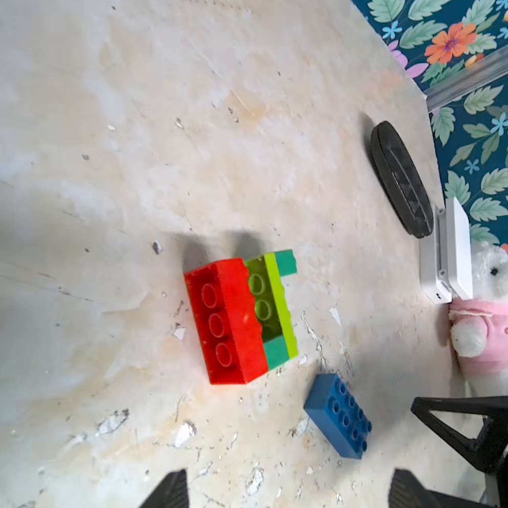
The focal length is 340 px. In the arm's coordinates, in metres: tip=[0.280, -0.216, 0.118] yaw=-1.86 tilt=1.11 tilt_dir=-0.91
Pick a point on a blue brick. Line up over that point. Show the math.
Blue brick: pixel (333, 409)
Spot straight below the gripper: (121, 462)
Error right in the picture: about 0.137 m
Error up in the picture: about 0.025 m
Picture right, in the arm's axes = (cos(yaw), sin(yaw)) = (cos(-1.86), sin(-1.86)) = (-0.285, -0.958)
Picture up, in the arm's axes = (-sin(yaw), cos(yaw)) = (0.958, -0.285)
Move = error right * picture right + error up * picture up = 0.137 * (-0.285, -0.958) + 0.025 * (0.958, -0.285) = (-0.015, -0.138) m
New position = tip + move = (0.280, -0.216) + (-0.015, -0.138) = (0.265, -0.354) m
Length of the move = sqrt((-0.015)^2 + (-0.138)^2) = 0.139 m
Lined up to begin with (within 0.02 m)? 0.139 >= 0.02, so no
